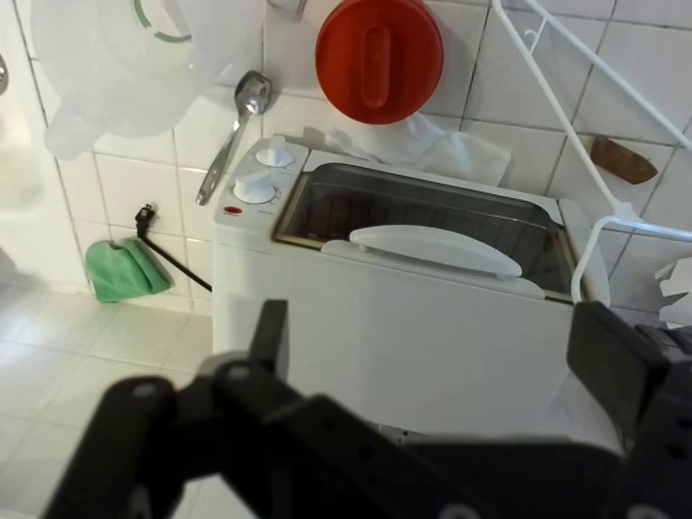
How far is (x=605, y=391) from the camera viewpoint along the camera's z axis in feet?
0.47

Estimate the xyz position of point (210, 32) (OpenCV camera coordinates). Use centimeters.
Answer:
(-10.4, -17.5, 40.5)

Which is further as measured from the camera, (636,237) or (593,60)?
(636,237)

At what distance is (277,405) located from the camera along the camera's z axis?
10.0 cm

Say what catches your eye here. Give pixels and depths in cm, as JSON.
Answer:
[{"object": "red lidded container", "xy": [339, 72], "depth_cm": 50.3}, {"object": "spoon", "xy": [224, 154], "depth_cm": 64.1}, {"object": "white toaster oven", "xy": [390, 318], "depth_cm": 49.0}]

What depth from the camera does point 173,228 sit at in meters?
0.72

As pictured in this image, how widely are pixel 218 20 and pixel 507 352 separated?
38.3cm

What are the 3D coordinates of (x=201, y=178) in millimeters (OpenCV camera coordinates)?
(-185, -104, 671)

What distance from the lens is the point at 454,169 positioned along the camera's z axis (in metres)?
0.61

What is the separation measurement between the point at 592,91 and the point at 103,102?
18.24 inches

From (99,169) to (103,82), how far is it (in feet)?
0.92

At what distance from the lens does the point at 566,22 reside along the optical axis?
50.6cm

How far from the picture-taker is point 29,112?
2.143 ft

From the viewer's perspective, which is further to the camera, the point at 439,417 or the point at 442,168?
the point at 442,168

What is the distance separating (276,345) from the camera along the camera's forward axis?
0.421 ft

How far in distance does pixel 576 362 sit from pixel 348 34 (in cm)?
40.3

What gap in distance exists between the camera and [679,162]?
1.869 feet

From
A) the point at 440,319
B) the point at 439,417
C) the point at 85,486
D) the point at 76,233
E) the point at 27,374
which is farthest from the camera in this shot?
the point at 76,233
